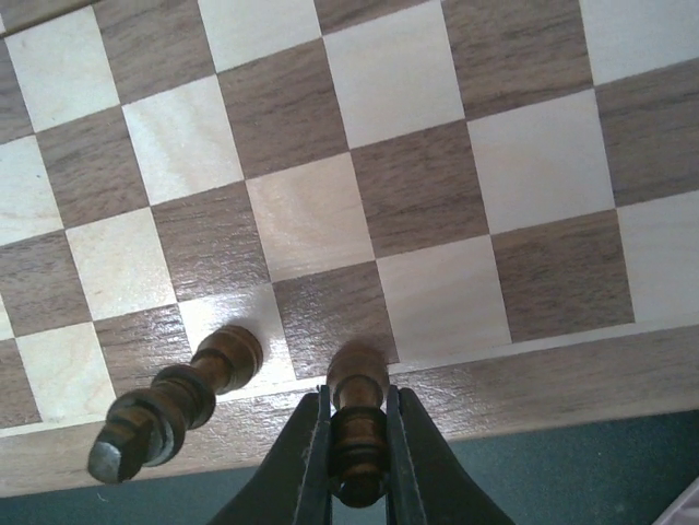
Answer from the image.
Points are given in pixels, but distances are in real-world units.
measured distance pixel (58, 206) to pixel (212, 59) ... 6.6cm
pixel (275, 282) depth ... 12.2cm
pixel (580, 72) camera distance ... 10.1cm
distance camera to pixel (216, 292) ... 12.6cm
pixel (580, 72) to pixel (555, 103) straight line ... 0.9cm
distance camera to pixel (555, 103) ... 10.3cm
depth to pixel (212, 59) ... 11.6cm
depth of pixel (58, 206) ... 13.0cm
